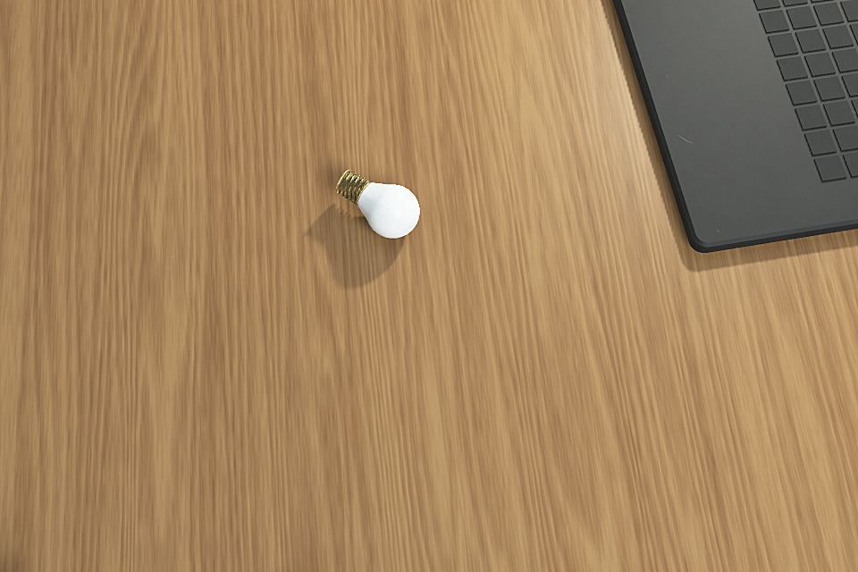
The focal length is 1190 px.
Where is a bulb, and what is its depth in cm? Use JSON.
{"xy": [381, 204], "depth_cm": 69.8}
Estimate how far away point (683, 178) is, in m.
0.73
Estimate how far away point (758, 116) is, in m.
0.75
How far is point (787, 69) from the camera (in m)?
0.77
